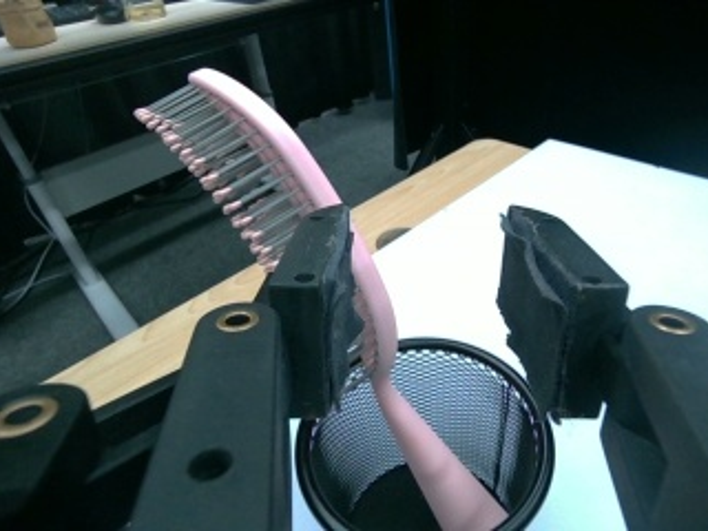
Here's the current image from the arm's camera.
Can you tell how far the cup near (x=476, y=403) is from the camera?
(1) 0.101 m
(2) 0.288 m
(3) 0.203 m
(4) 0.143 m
(3) 0.203 m
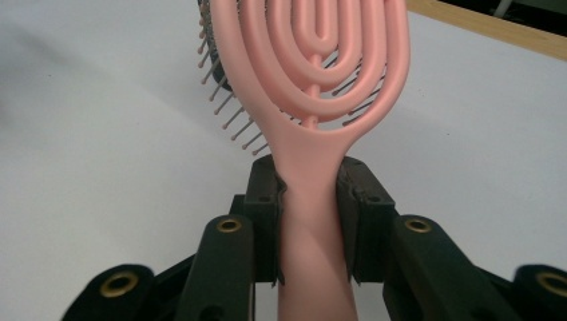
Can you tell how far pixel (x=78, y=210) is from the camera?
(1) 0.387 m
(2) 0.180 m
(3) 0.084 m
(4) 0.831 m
(2) 0.180 m
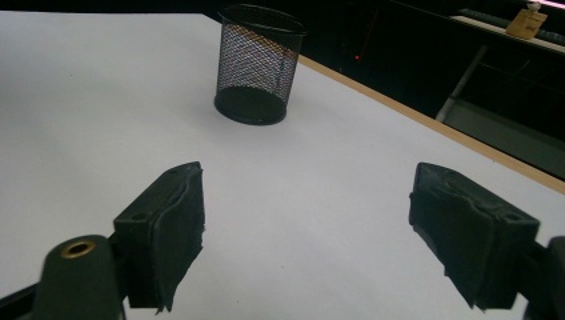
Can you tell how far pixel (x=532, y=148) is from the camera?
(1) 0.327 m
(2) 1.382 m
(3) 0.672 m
(2) 1.382 m
